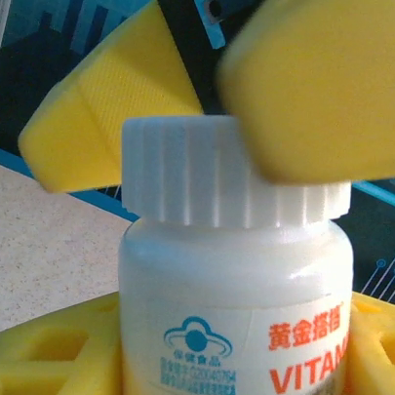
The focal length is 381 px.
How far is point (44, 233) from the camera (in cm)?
52.7
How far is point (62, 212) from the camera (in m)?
0.590
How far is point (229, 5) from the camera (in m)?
0.134
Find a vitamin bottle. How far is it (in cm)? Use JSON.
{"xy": [237, 279], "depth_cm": 5.6}
